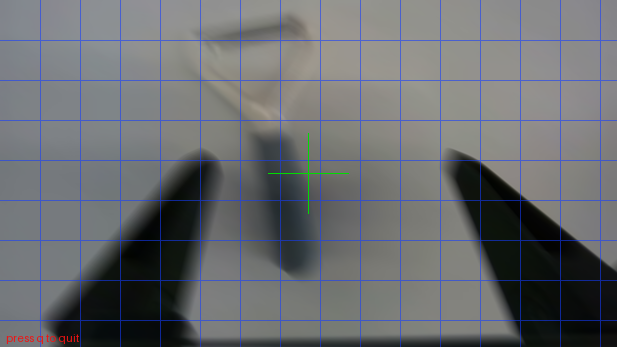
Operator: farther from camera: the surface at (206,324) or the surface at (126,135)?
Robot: The surface at (206,324)
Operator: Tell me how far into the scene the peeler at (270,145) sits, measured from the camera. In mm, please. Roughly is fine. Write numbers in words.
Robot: One hundred seventy-one millimetres
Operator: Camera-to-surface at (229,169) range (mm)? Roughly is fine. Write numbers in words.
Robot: One hundred eighty-seven millimetres
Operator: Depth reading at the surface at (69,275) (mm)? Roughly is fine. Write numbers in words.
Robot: One hundred ninety-nine millimetres
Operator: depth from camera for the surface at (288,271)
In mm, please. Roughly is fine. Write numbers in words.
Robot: One hundred eighty-six millimetres
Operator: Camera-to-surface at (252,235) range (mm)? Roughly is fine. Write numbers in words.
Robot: One hundred ninety-eight millimetres
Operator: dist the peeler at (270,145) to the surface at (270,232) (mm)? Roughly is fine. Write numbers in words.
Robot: Fifty-nine millimetres
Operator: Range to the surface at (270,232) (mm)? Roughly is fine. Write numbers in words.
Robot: One hundred ninety-eight millimetres
